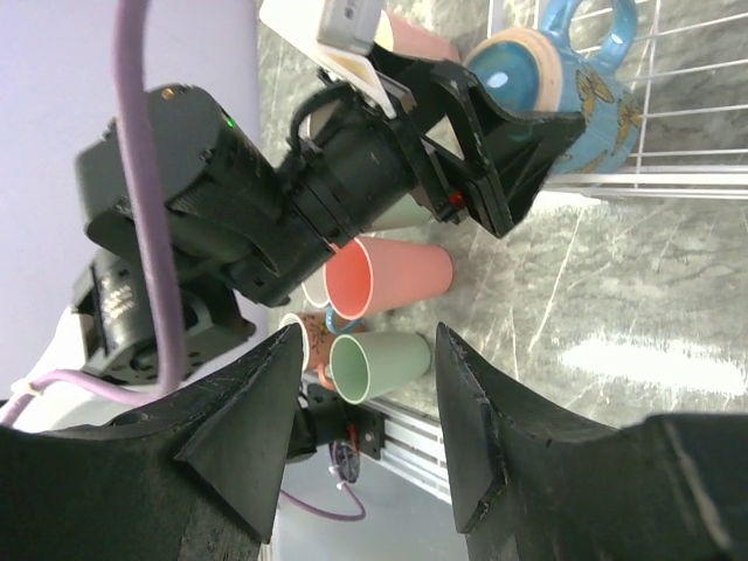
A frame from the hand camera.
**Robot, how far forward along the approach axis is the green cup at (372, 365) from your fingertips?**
6.4 in.

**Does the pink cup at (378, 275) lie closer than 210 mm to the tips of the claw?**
Nope.

